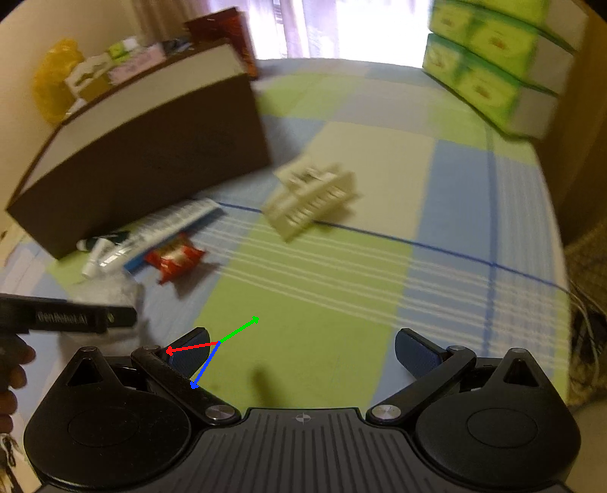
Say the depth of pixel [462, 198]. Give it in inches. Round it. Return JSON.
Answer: {"value_in": 10}
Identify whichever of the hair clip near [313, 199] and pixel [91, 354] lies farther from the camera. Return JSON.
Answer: {"value": "hair clip near [313, 199]"}
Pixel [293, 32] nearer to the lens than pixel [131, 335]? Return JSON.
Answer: {"value": false}
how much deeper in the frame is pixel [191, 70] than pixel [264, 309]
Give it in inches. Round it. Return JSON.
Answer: {"value_in": 6}
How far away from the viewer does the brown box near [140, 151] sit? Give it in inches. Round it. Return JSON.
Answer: {"value_in": 9}
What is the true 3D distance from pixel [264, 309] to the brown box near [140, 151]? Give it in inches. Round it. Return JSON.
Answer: {"value_in": 8}
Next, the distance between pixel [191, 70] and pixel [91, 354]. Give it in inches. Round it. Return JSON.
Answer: {"value_in": 18}
